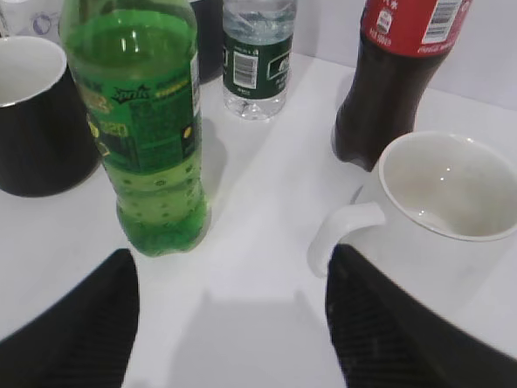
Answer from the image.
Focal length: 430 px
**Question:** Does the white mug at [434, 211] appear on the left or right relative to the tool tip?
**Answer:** Right

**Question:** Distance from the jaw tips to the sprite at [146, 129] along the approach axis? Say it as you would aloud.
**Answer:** Four inches

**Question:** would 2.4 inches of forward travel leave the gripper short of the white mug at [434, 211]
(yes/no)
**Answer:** Yes

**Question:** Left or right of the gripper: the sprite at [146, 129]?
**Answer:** Left

